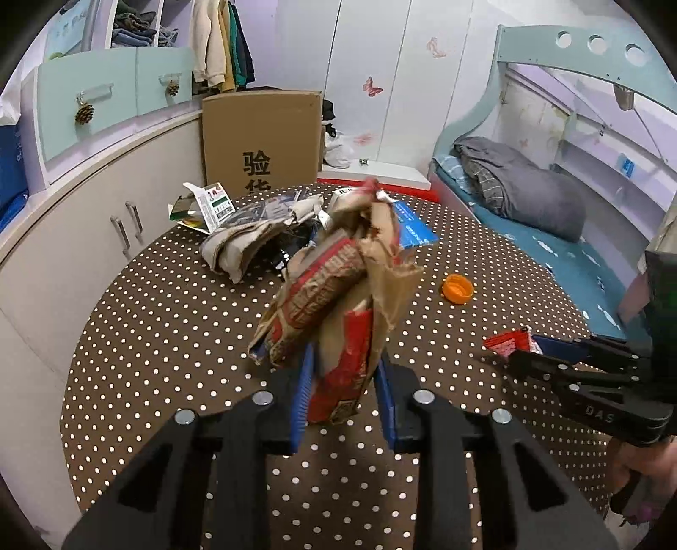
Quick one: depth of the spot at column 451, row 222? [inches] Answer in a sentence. From where the picture was taken, the spot at column 451, row 222 is about 13.8 in away.
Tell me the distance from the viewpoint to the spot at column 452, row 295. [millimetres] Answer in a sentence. In this image, the depth of the spot at column 452, row 295 is roughly 223 mm.
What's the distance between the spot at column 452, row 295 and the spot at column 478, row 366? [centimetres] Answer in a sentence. The spot at column 452, row 295 and the spot at column 478, row 366 are 7.1 cm apart.
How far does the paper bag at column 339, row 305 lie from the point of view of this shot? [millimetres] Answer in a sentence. From the viewpoint of this photo, the paper bag at column 339, row 305 is 97 mm away.
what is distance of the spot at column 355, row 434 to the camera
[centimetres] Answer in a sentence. The spot at column 355, row 434 sits 13.5 cm from the camera.
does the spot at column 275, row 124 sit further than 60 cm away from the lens Yes.
